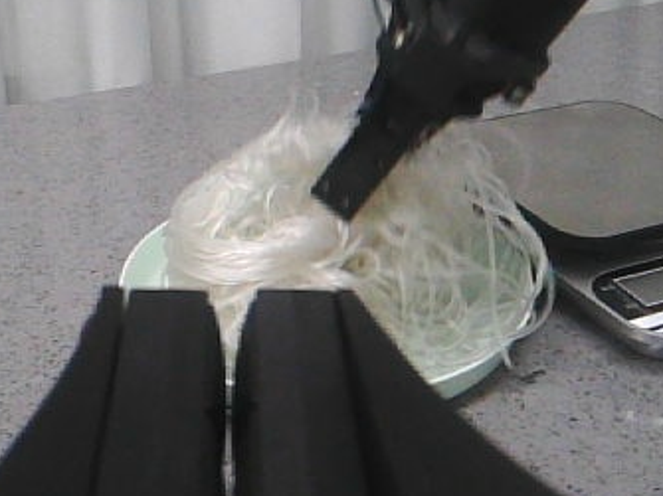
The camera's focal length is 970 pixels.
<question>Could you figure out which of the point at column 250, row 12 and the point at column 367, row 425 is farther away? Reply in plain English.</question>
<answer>the point at column 250, row 12</answer>
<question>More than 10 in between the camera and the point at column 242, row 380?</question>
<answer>No.</answer>
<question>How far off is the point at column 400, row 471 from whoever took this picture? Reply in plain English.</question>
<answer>It's about 3.1 in away.</answer>
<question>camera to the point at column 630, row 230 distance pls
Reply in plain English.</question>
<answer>It's 17.6 in away.</answer>
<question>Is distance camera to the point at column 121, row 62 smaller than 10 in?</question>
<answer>No.</answer>
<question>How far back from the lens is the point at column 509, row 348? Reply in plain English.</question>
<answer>Its depth is about 16.8 in.</answer>
